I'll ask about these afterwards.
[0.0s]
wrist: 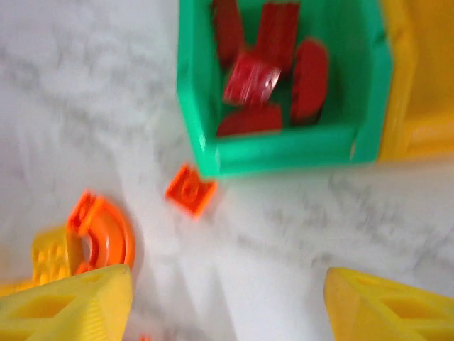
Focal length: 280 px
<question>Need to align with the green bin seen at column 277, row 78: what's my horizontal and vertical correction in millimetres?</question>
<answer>33 mm right and 51 mm up should do it.</answer>
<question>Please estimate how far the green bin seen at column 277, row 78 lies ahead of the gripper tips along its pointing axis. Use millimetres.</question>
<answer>The green bin seen at column 277, row 78: 133 mm.</answer>
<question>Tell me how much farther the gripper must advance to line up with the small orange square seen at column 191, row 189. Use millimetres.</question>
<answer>The small orange square seen at column 191, row 189: 122 mm.</answer>
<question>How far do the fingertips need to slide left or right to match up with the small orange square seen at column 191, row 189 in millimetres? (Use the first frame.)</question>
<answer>Approximately 29 mm left.</answer>
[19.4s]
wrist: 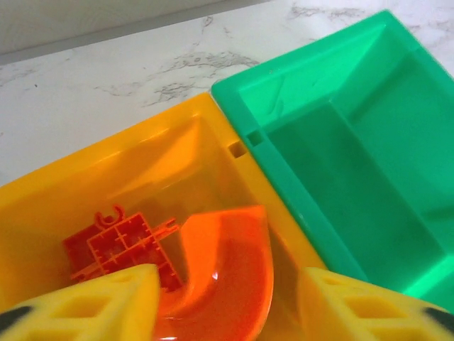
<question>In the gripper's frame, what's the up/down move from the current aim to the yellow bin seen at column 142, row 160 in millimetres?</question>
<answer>You need 19 mm up.</answer>
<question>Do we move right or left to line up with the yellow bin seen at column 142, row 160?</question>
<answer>left</answer>
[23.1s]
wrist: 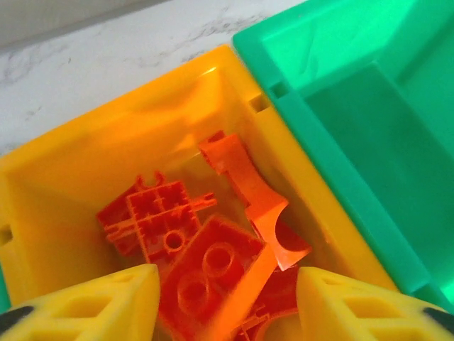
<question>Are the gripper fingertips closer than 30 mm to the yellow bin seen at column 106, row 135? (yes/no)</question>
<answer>No.</answer>
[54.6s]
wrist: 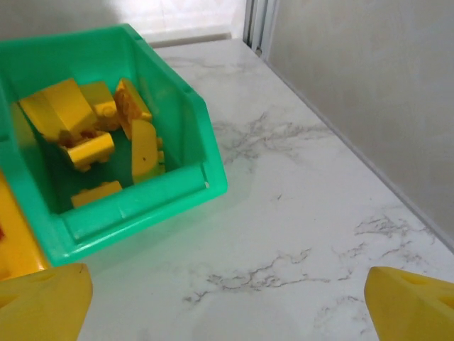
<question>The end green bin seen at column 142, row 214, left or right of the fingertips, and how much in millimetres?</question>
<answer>Approximately 55 mm left.</answer>
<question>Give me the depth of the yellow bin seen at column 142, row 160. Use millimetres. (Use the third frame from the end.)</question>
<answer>About 140 mm from the camera.</answer>
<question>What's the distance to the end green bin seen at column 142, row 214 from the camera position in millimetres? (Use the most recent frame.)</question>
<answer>It's 179 mm away.</answer>
